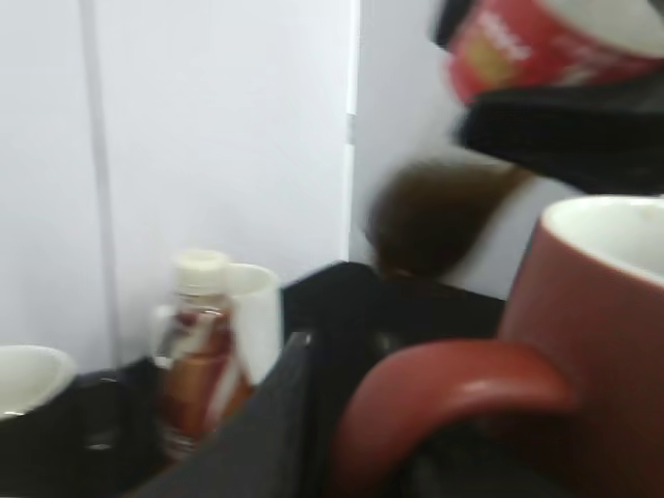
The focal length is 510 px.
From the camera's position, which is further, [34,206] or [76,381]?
[34,206]

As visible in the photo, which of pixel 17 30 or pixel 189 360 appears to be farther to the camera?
pixel 17 30

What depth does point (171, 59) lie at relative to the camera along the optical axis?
0.469 m

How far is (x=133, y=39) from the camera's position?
43.3cm

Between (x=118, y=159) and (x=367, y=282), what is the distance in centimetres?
38.5

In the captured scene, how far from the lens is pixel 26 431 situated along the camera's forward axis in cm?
27.9

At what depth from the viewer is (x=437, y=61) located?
695 millimetres

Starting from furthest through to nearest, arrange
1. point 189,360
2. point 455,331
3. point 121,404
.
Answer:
point 455,331 > point 121,404 > point 189,360

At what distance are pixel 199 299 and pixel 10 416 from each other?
0.113 metres

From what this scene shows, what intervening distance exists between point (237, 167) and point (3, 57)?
0.821 feet

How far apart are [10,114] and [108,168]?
0.085 m

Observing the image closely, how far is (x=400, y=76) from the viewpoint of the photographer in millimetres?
727

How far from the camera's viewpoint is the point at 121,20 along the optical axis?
0.422 m

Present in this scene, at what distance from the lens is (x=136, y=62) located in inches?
17.29

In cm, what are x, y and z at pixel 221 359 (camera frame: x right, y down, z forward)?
(-6.5, 7.6, 30.2)

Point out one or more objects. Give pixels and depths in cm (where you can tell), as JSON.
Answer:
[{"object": "Nescafe bottle", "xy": [198, 348], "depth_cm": 29.7}, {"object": "cola bottle", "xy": [540, 43]}, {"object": "handle", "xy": [446, 389]}, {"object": "white mug", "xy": [257, 312], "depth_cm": 44.3}]

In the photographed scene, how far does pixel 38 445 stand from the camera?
0.285m

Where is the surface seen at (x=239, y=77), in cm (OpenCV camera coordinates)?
(-9.9, -16.5, 54.6)
